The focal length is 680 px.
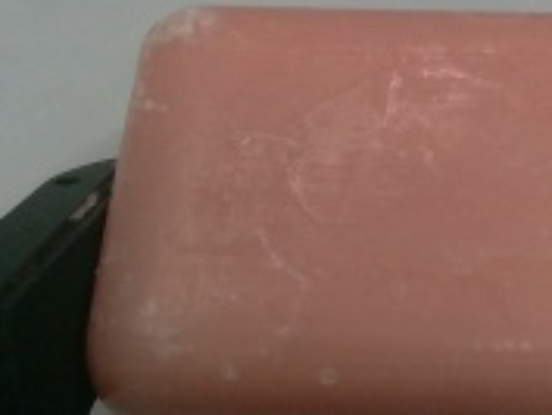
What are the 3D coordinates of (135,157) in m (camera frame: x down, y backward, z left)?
(-0.006, -0.081, 0.016)

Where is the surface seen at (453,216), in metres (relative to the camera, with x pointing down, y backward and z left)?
(0.001, -0.074, -0.020)

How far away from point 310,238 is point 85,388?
0.031 metres

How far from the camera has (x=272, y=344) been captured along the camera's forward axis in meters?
0.070

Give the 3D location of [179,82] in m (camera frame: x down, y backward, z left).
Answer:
(-0.015, -0.084, 0.012)

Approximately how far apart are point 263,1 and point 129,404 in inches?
3.72

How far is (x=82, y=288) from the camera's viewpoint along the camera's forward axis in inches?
3.08

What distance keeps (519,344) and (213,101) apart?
4.4cm

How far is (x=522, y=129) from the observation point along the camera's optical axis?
77 millimetres

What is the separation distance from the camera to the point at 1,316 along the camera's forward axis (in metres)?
0.065

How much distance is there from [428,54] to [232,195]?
0.030 metres

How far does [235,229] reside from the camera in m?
0.075

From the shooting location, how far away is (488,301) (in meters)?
0.070

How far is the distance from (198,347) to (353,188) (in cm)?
2.4

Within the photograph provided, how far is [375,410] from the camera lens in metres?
0.070

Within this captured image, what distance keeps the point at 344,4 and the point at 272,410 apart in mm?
96

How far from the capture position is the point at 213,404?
71 millimetres

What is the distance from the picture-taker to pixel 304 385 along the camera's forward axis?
69 millimetres
